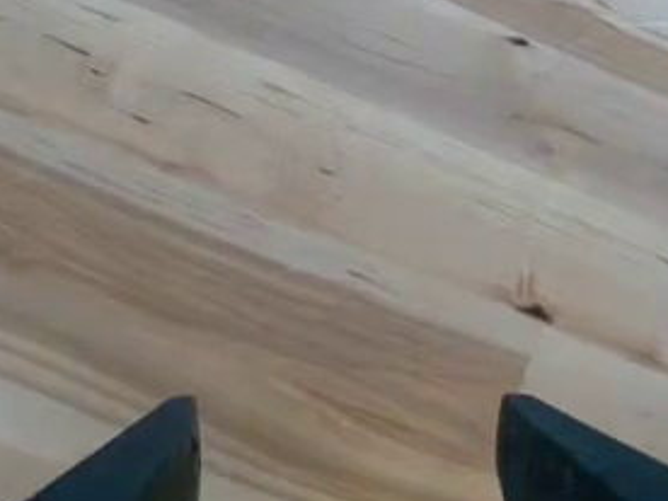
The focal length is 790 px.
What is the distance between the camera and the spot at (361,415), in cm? 23.2
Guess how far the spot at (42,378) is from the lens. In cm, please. 21.3
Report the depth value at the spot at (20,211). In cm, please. 22.1
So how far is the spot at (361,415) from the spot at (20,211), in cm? 11.6
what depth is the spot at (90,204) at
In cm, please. 22.6
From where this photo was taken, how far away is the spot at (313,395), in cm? 23.0
